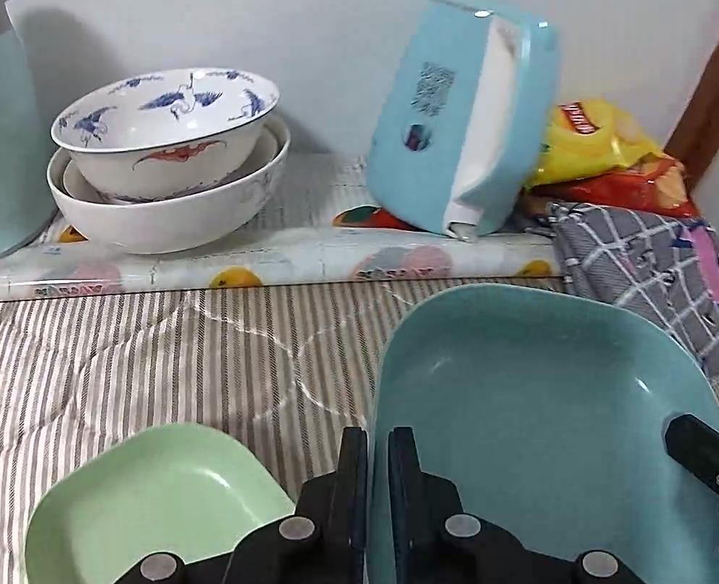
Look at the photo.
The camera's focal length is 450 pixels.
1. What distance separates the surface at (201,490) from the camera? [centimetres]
20.4 centimetres from the camera.
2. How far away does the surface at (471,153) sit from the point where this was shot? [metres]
Around 0.319 metres.
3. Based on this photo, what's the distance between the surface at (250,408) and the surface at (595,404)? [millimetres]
Around 193 millimetres.
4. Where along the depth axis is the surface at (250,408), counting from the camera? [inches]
Depth: 10.2 inches.
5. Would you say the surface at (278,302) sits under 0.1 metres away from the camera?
no
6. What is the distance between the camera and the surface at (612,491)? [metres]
It's 0.141 metres away.
